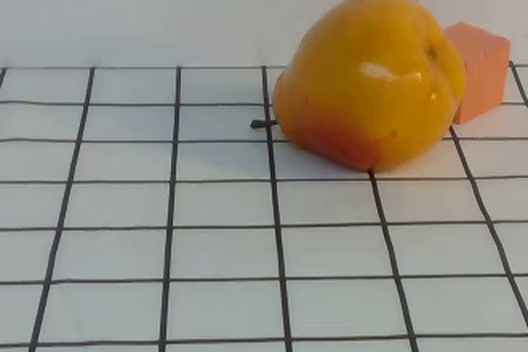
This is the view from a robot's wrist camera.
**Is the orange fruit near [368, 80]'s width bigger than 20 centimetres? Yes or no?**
no

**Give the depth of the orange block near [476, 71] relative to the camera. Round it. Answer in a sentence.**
The camera is separated from the orange block near [476, 71] by 51 centimetres.

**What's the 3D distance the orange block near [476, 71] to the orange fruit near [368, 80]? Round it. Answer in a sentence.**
distance from the orange block near [476, 71] to the orange fruit near [368, 80] is roughly 9 centimetres

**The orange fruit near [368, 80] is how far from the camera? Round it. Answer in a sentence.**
From the viewpoint of this photo, the orange fruit near [368, 80] is 44 centimetres away.

